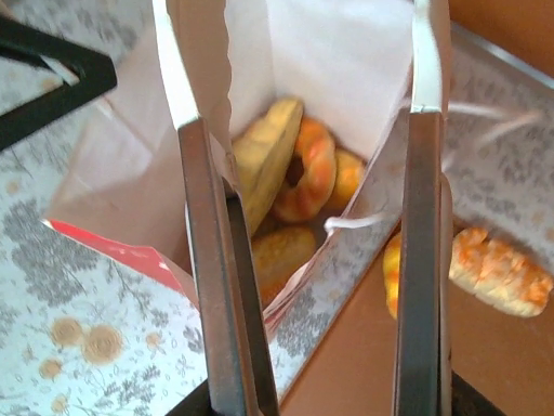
> Which way should the wrist camera pan, left or right, to push the tray seen at (540, 366) out of the image soonest?
Left
> Suppose the picture were reflected as in a mirror. Where would the bun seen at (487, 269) sit relative to the gripper, right or left?
Left
> From the camera's perspective, if the gripper moves sideways to knock the bun aside, is the gripper side farthest from the bun its right or left?
Left
